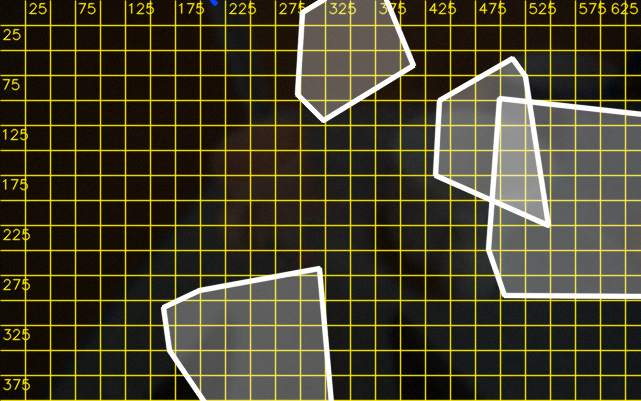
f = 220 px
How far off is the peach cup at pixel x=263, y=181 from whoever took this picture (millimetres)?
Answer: 176
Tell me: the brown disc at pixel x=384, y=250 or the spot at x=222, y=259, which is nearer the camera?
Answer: brown disc at pixel x=384, y=250
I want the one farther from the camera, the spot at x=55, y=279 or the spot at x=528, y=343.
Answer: spot at x=55, y=279
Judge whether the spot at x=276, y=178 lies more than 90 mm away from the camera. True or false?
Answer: True
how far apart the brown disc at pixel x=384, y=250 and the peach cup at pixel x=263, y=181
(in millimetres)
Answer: 126
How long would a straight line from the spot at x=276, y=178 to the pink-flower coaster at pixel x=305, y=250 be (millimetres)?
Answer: 89
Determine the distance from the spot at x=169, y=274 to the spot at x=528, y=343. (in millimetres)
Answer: 320
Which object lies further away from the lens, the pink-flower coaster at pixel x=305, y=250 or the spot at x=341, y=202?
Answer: spot at x=341, y=202
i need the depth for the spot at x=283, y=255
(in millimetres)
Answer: 237
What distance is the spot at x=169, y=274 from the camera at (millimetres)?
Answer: 246
